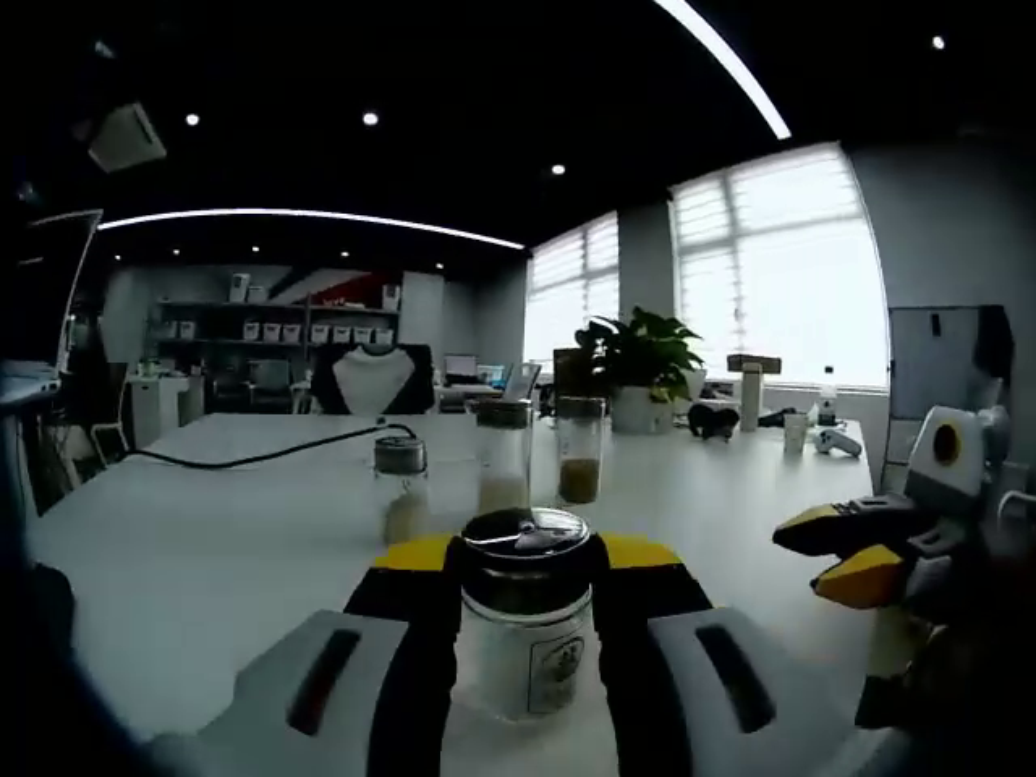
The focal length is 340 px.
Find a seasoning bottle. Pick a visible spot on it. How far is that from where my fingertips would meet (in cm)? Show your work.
Where the fingertips would meet: at (522, 517), depth ≈ 12.4 cm
Seasoning bottle: at (580, 413), depth ≈ 38.0 cm
Ahead = object depth - fingertip depth = 38.0 - 12.4 = 25.6 cm
Right of the fingertips ≈ 6.0 cm
Down from the fingertips ≈ -2.0 cm
Total distance = √(ahead² + right² + down²) = √(25.6² + 6.0² + (-2.0)²) = 26.4 cm
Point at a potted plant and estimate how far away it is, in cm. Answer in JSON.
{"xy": [638, 360], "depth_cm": 94.9}
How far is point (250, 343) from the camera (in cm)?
361.1
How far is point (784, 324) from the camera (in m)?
1.802
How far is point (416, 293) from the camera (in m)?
5.033
